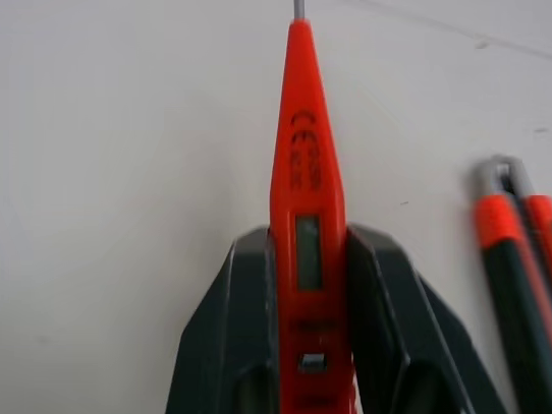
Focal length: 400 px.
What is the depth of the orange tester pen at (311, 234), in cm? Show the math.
Real size: about 1.5 cm
Edges: (272, 236), (345, 233)
Size in pixels = sqrt((345 - 272)^2 + (236 - 233)^2) = 73 px
Depth = focal length * real size / size in pixels = 400 * 1.5 / 73 = 8.2 cm
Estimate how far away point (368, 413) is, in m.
0.072
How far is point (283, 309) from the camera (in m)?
0.081
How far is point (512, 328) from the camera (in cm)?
13.1
